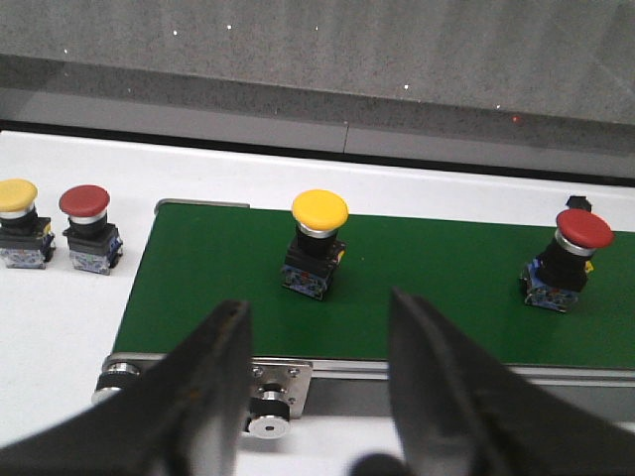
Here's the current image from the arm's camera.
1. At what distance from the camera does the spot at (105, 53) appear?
roughly 54.6 centimeters
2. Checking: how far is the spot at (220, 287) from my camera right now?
roughly 35.7 centimeters
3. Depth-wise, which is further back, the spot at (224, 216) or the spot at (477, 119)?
the spot at (477, 119)
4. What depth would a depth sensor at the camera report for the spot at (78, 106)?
roughly 58.0 centimeters
